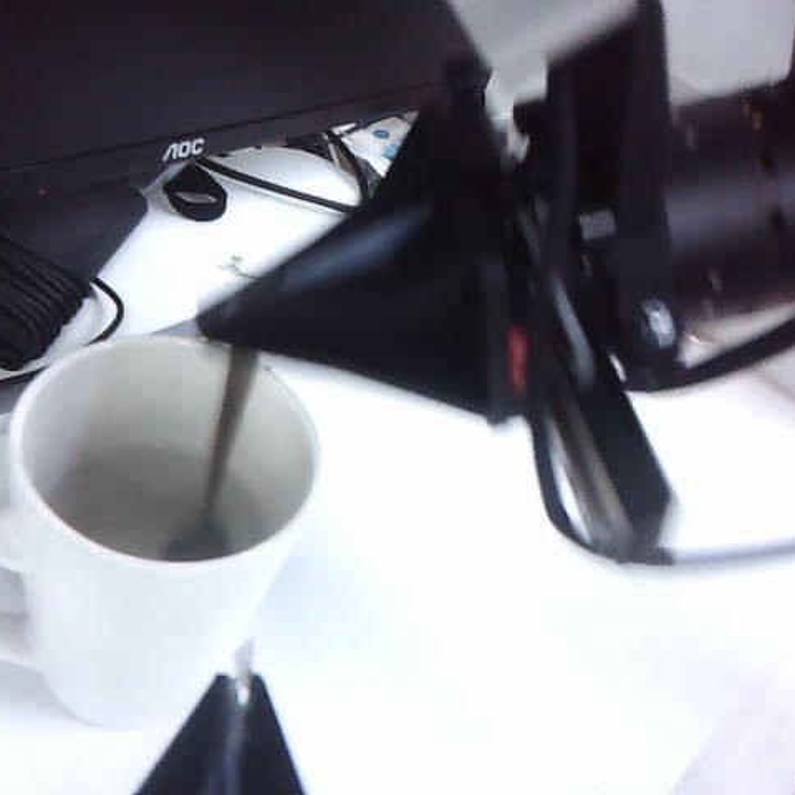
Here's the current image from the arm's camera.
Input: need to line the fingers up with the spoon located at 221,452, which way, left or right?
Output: left
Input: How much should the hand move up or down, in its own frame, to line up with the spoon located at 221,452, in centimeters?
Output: down 5.3 centimeters
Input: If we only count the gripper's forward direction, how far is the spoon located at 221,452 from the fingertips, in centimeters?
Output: approx. 13.8 centimeters
